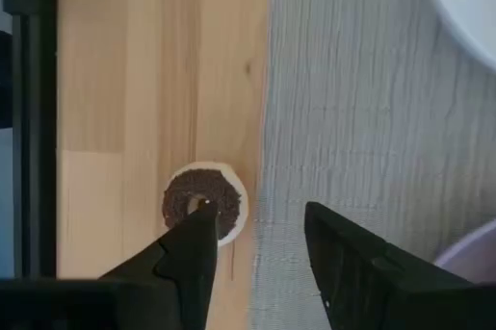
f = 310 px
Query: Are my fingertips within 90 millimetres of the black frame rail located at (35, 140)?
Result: No
